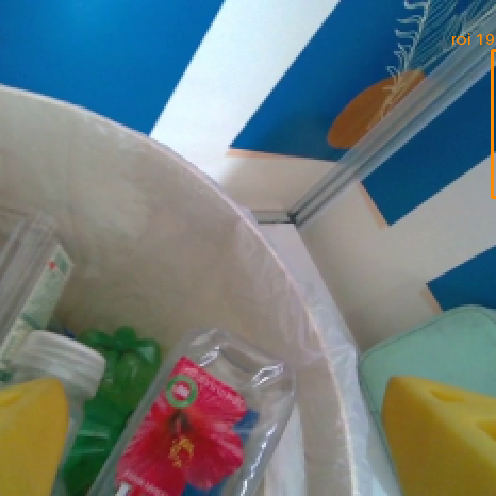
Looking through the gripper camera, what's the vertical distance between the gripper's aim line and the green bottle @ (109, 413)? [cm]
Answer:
Down: 10.5 cm.
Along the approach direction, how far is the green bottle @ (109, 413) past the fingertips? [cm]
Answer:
About 8.9 cm.
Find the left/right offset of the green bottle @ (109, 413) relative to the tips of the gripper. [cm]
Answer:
Left: 6.1 cm.
